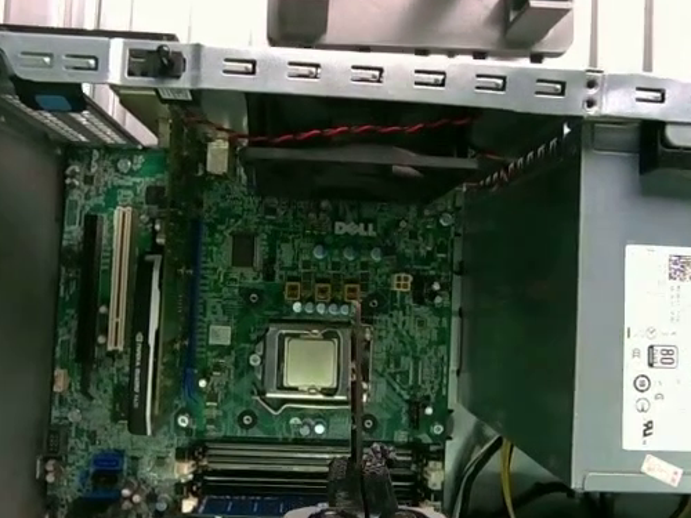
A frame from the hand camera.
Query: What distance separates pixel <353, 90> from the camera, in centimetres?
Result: 19.1
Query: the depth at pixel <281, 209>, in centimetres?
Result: 34.6
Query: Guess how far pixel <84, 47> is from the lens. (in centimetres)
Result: 18.3
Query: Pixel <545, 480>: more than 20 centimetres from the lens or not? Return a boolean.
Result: True
